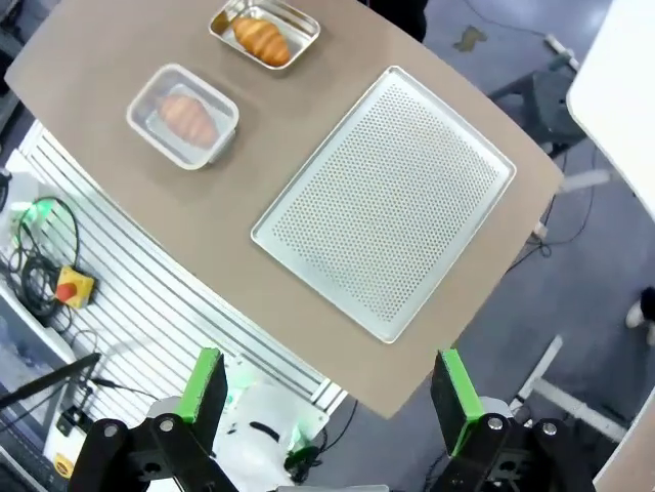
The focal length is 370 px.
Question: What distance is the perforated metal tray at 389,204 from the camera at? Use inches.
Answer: 24.7 inches

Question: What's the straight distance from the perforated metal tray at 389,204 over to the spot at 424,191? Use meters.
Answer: 0.068 meters

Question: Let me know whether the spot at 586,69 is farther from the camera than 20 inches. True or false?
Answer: true

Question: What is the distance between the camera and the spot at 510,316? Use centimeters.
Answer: 150.9 centimeters

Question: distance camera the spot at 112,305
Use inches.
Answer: 29.4 inches

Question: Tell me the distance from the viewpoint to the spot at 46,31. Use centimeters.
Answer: 59.7 centimeters

